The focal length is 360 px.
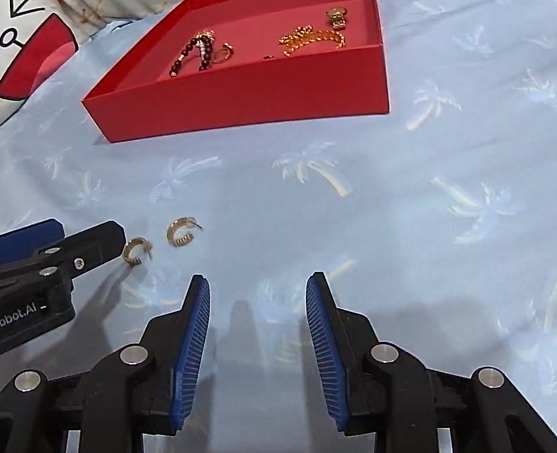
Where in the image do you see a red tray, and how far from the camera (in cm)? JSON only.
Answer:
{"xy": [256, 97], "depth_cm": 22.7}

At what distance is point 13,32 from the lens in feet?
1.410

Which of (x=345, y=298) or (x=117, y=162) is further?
(x=117, y=162)

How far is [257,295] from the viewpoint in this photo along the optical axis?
16.2cm

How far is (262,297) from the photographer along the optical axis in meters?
0.160

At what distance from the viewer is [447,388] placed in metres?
0.075

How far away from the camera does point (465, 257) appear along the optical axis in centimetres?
14.4

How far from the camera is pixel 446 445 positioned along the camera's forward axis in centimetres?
9.8

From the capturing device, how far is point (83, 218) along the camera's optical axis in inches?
9.19

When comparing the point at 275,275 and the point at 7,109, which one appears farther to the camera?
the point at 7,109

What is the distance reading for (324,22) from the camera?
0.332m

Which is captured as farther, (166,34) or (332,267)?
(166,34)

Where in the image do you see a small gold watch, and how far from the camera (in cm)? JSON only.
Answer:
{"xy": [335, 17], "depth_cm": 30.9}

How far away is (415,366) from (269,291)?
93 millimetres

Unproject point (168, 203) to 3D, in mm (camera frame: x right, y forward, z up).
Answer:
(-69, 219, 14)

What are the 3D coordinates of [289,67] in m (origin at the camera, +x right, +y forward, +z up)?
(0.008, 0.204, 0.096)

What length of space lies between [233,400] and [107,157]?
0.233 meters

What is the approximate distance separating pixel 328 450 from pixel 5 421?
103 millimetres

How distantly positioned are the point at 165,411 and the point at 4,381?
17.7cm
